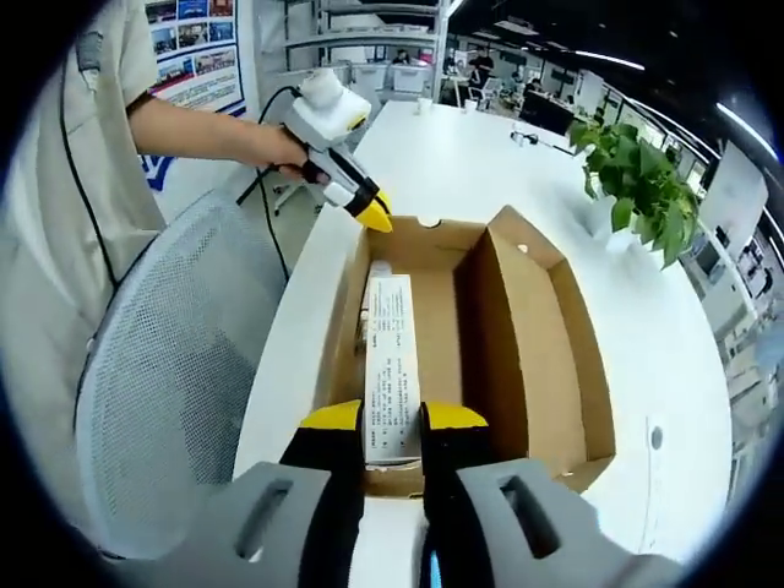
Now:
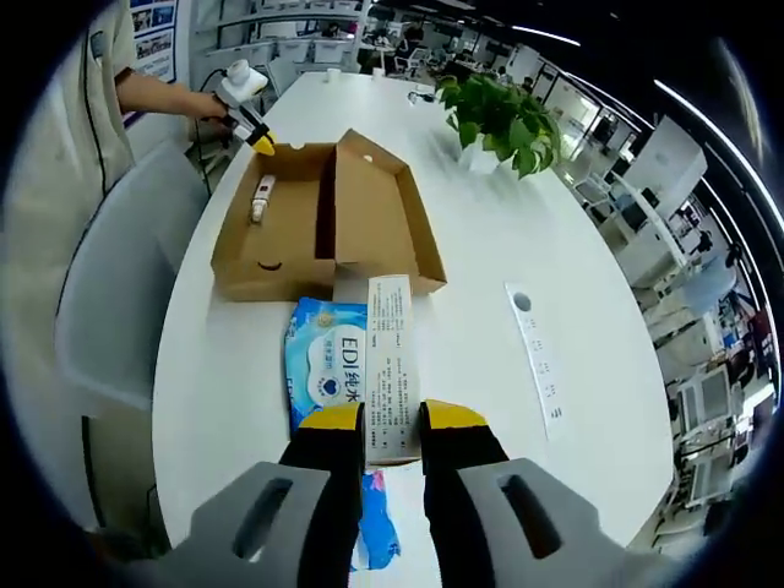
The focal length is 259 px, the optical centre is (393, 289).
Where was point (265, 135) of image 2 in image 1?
[375, 198]
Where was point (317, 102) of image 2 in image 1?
[415, 139]
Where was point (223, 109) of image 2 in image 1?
[301, 152]
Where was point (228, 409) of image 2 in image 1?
out of view
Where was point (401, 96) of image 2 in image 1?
[503, 136]
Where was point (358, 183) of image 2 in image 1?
[528, 304]
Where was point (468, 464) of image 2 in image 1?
on the gripper
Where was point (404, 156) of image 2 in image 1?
[542, 229]
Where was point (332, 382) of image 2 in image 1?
out of view
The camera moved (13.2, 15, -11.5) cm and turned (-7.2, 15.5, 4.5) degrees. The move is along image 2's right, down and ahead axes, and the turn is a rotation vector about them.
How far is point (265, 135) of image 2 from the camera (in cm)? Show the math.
Match in image 1: (375, 198)
Lens distortion: too large to triangulate
Estimated depth ≈ 37.3 cm
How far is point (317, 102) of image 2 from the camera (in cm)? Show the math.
Match in image 1: (415, 139)
Lens distortion: too large to triangulate
Estimated depth ≈ 77.8 cm
